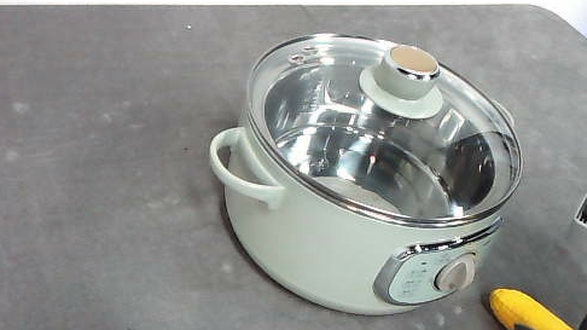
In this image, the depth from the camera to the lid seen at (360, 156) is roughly 0.562 meters.
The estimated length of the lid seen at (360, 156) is 0.235 meters.
